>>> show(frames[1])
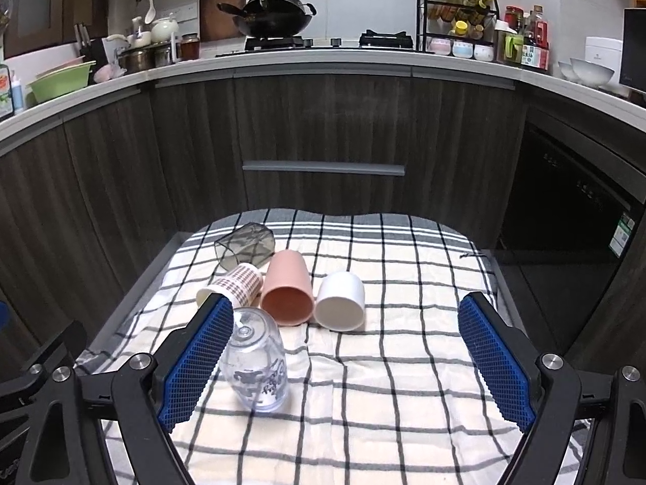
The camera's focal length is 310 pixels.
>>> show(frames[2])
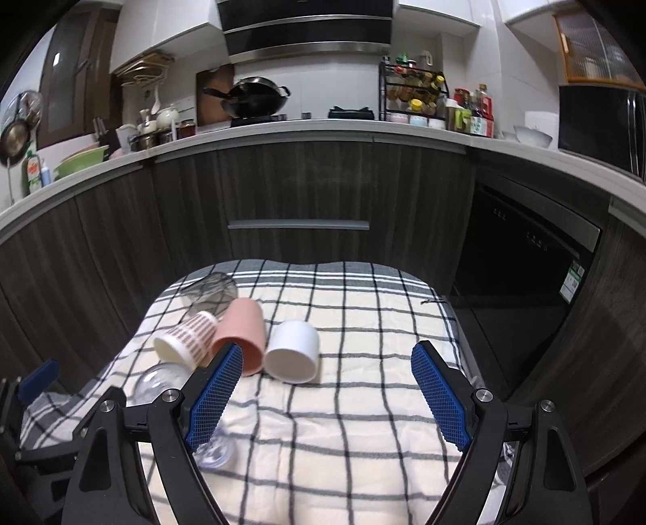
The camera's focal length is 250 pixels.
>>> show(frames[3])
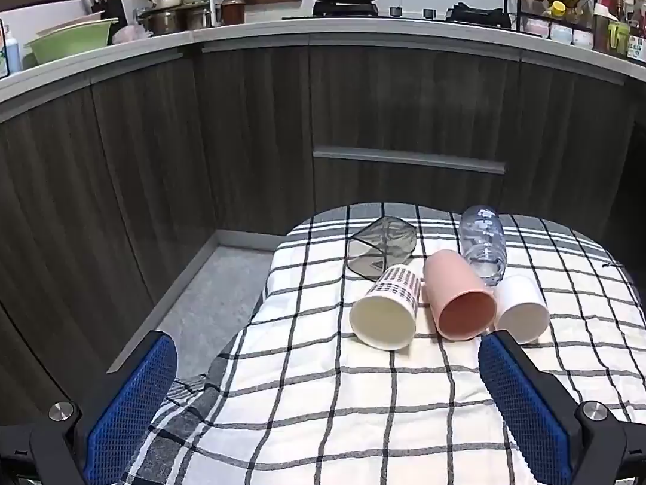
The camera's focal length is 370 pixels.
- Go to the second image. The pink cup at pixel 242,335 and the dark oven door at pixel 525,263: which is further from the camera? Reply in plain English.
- That would be the dark oven door.
